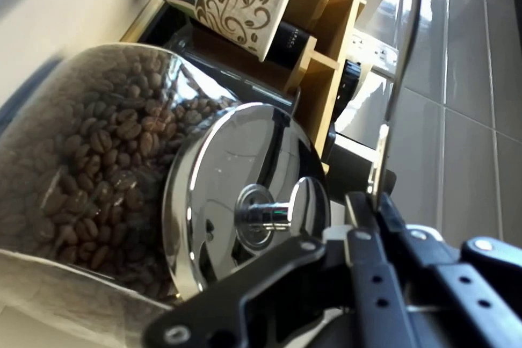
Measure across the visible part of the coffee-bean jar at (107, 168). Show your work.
Real size ≈ 15.6 cm
Edge pixels: (37, 317), (164, 50)
Size in the image = √((164 − 37)² + (317 − 50)²) = 296 px
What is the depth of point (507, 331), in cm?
7.6
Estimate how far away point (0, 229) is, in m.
0.168
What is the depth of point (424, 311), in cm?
9.5
